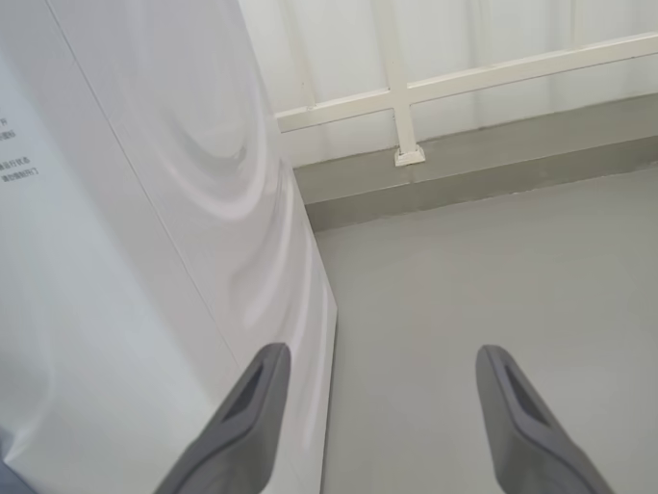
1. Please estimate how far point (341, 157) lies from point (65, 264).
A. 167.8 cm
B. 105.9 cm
B
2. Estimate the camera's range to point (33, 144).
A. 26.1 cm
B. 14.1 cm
A
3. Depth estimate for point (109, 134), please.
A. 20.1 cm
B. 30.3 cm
B
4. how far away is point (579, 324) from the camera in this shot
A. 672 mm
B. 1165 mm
A
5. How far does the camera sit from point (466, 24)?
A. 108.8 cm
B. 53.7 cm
A
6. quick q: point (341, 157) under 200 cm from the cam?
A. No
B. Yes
B
